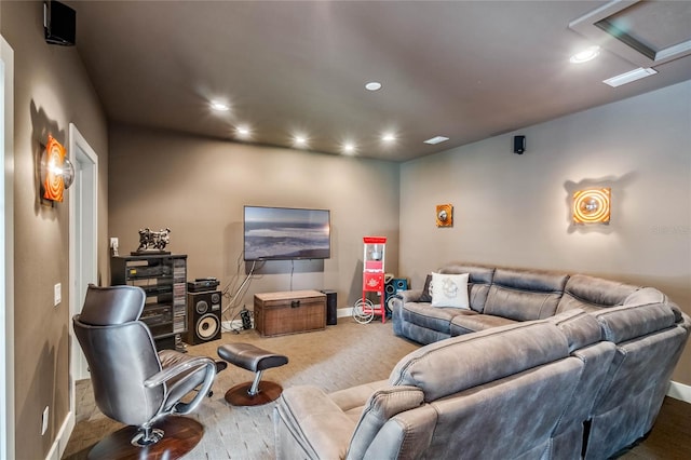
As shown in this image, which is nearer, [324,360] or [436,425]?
[436,425]

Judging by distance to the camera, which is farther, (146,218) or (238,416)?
(146,218)

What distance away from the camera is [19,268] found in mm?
1558

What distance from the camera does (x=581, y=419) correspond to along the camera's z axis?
1805 millimetres

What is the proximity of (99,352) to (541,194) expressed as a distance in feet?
15.2

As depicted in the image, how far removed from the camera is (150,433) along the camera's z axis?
235 cm

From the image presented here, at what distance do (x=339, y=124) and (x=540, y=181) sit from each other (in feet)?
8.53

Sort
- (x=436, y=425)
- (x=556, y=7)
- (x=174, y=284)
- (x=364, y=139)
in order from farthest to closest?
(x=364, y=139) → (x=174, y=284) → (x=556, y=7) → (x=436, y=425)

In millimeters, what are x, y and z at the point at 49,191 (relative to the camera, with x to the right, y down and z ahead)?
(-1660, -215, 1921)

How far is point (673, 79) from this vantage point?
3031 millimetres

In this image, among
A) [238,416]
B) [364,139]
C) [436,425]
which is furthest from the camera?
[364,139]

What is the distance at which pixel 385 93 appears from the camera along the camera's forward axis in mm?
3346

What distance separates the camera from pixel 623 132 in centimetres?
349

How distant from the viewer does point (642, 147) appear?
11.0 ft

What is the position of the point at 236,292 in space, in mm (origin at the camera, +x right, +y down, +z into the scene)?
(-1596, 913, 5043)

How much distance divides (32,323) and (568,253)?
4710mm

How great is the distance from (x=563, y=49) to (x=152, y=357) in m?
3.50

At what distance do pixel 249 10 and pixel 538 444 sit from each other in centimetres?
281

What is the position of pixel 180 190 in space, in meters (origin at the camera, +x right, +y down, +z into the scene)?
(-2.26, -0.54, 4.70)

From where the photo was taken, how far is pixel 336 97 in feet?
11.3

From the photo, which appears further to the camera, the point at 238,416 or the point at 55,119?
the point at 238,416

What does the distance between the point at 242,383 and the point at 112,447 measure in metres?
1.13

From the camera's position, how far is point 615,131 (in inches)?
140
